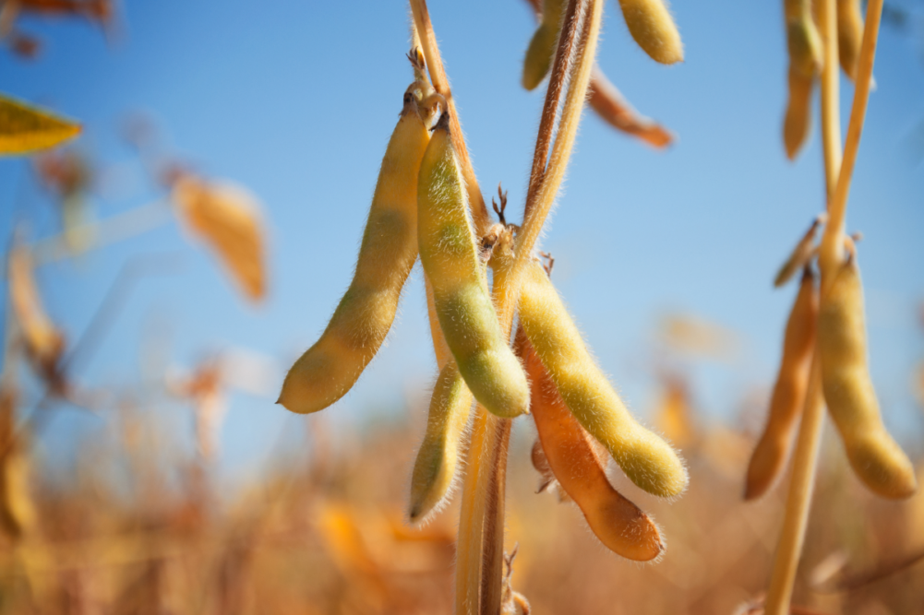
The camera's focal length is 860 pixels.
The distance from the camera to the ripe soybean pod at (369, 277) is 12.8 centimeters.
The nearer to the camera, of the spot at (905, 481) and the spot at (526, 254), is the spot at (526, 254).
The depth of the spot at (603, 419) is 12.6 centimeters.
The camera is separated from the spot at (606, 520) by 13.3 centimeters.
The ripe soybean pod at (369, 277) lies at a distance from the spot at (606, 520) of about 5.2 centimeters.
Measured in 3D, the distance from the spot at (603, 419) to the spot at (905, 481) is 6.2 centimeters.
